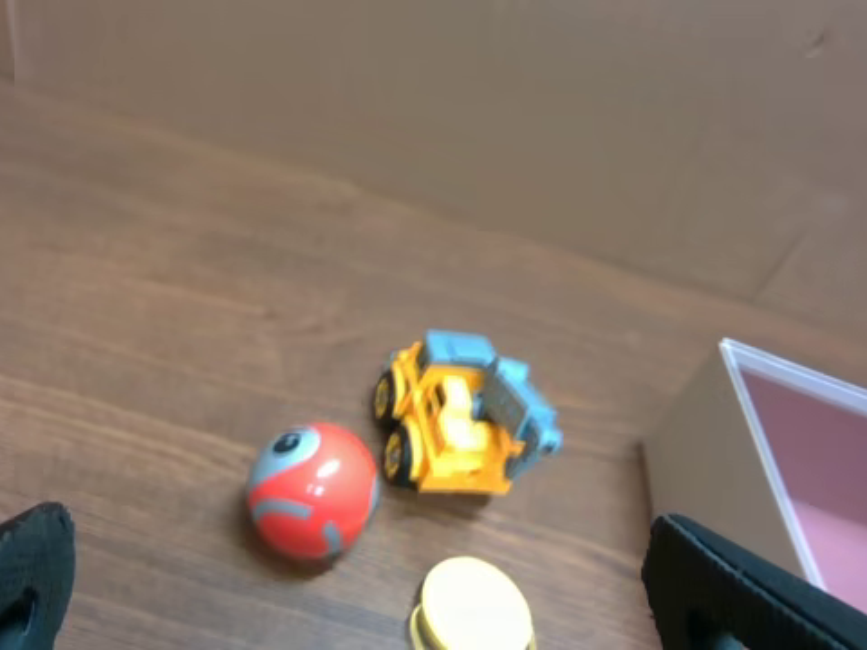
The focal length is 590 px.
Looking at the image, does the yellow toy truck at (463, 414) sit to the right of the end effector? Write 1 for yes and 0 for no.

1

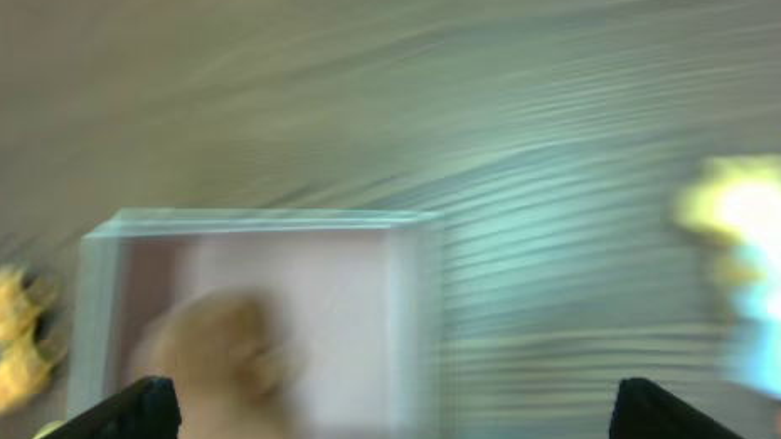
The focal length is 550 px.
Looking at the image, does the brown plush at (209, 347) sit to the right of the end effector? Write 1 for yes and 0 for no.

0

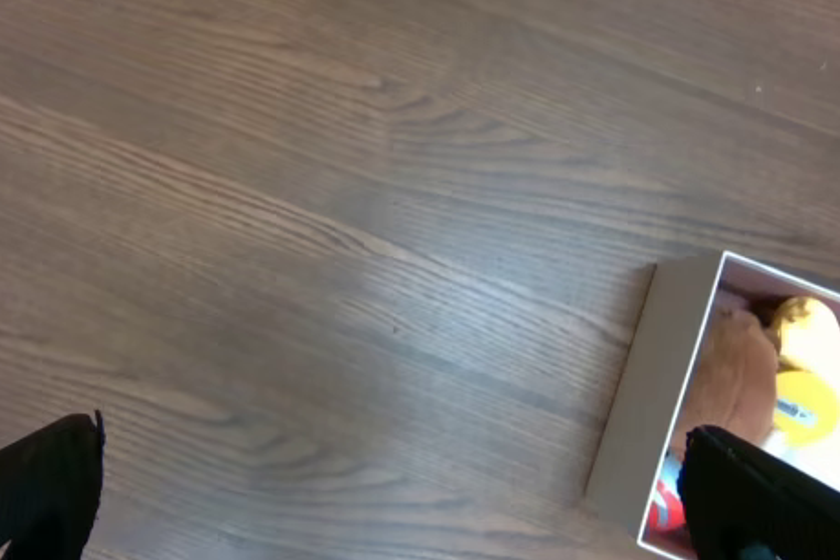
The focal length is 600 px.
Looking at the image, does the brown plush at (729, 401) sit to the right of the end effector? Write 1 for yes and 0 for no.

1

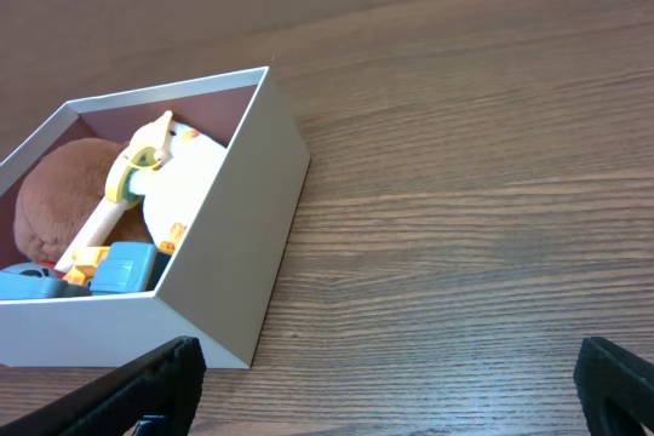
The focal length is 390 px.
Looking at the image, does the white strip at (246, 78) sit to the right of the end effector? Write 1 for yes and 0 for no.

0

